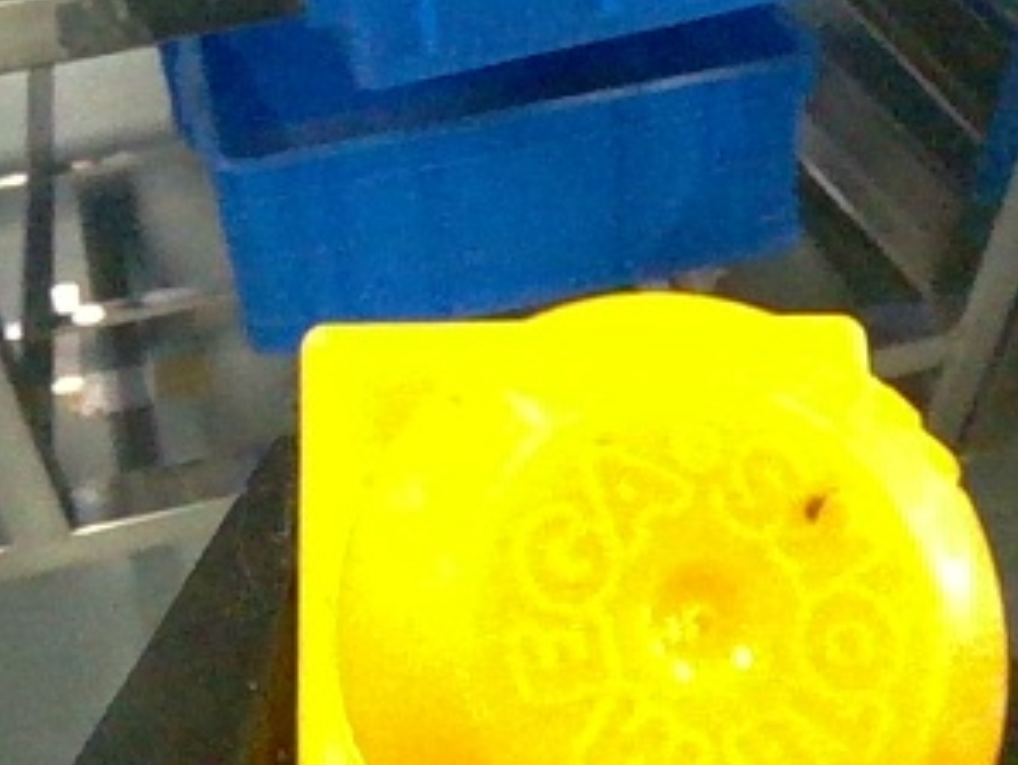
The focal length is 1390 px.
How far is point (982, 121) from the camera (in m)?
1.145
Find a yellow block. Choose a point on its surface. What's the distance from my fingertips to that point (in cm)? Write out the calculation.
Where the fingertips would meet: at (525, 496), depth ≈ 10.0 cm
Yellow block: at (649, 646), depth ≈ 6.0 cm
Forward = object depth − fingertip depth = 6.0 − 10.0 = -4.0 cm
Right of the fingertips ≈ 0.2 cm
Down from the fingertips ≈ -0.2 cm
Distance = √(forward² + right² + down²) = √((-4.0)² + 0.2² + (-0.2)²) = 4.0 cm
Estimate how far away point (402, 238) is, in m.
0.969
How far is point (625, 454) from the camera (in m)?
0.063
